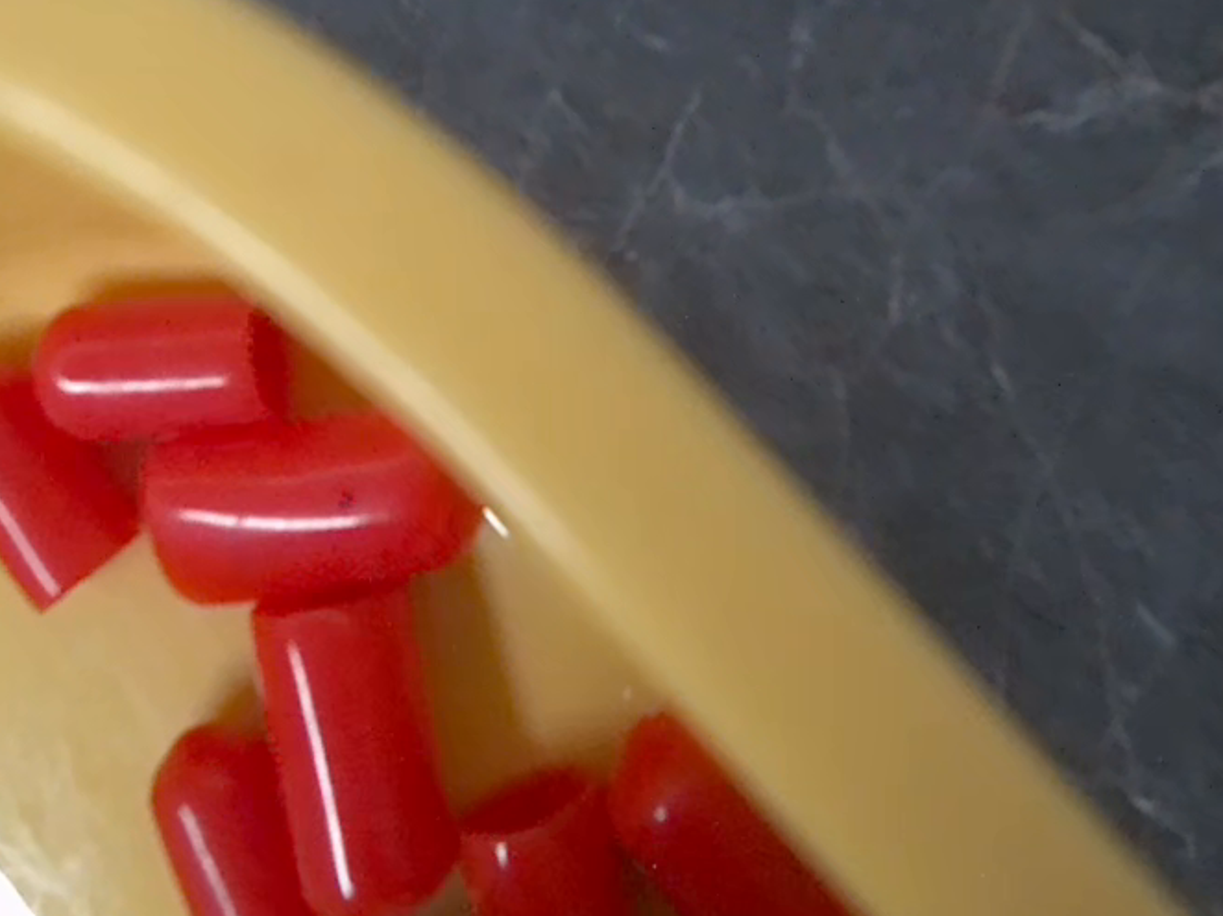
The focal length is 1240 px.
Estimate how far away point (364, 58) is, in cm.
9.8
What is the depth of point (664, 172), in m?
0.097
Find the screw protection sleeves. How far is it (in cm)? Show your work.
Pixel: (292, 506)
Edge pixels: (151, 536), (462, 490)
Span in pixels = sqrt((462 - 151)^2 + (536 - 490)^2) = 314 px
Actual span: about 2.2 cm
Distance = focal length * actual span / span in pixels = 1240 * 2.2 / 314 = 8.7 cm
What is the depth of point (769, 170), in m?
0.096
